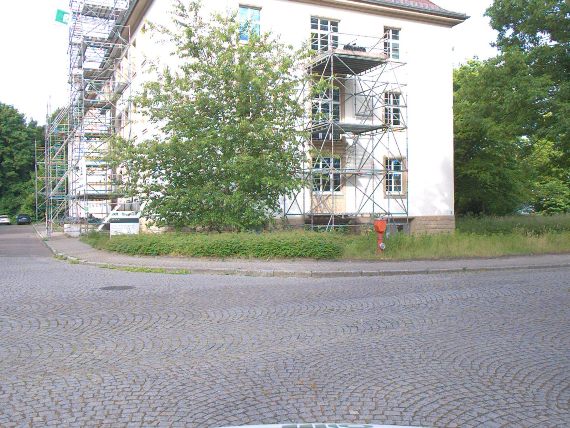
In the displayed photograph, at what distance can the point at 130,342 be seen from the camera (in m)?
6.84

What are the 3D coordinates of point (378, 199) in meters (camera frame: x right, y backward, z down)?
(5.10, -31.33, -0.73)

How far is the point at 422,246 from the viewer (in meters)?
18.3

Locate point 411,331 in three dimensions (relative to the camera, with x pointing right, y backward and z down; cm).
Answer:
(157, -712, 139)

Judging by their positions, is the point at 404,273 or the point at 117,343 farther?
the point at 404,273

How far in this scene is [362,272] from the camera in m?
15.2

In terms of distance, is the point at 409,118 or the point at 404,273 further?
the point at 409,118

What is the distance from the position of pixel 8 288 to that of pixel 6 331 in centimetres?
514

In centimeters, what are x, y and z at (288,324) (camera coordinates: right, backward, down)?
(5, -791, 144)

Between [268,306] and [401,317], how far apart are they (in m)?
2.10

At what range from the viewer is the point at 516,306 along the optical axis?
29.2 ft

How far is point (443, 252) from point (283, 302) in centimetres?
926

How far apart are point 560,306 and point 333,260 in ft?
27.9

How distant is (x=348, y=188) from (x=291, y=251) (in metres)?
14.0

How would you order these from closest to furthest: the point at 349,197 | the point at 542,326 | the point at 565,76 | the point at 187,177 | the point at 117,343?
the point at 117,343, the point at 542,326, the point at 187,177, the point at 565,76, the point at 349,197

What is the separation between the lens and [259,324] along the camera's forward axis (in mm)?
7837

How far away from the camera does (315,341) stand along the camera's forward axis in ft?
22.0

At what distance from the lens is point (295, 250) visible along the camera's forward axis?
56.5 ft

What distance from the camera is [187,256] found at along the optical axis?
1857 cm

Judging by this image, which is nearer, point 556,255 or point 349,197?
point 556,255

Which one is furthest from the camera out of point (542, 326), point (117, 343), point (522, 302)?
point (522, 302)

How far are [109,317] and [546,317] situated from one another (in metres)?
6.18

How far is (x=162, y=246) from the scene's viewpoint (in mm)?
19434
